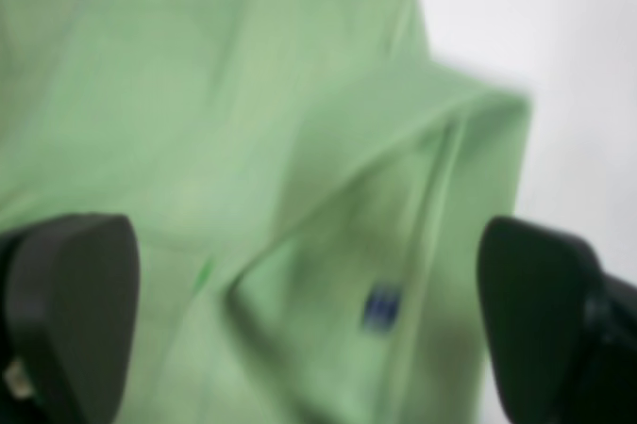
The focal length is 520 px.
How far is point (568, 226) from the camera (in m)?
0.190
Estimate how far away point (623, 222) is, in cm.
18.3
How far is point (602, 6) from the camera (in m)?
0.205
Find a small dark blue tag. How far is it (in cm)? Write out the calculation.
Pixel: (382, 306)
Edges: (377, 331), (386, 285)
Span in pixels = sqrt((386 - 377)^2 + (331 - 285)^2) = 47 px
Real span ≈ 1.9 cm
Distance = focal length * real span / span in pixels = 520 * 1.9 / 47 = 21.0 cm
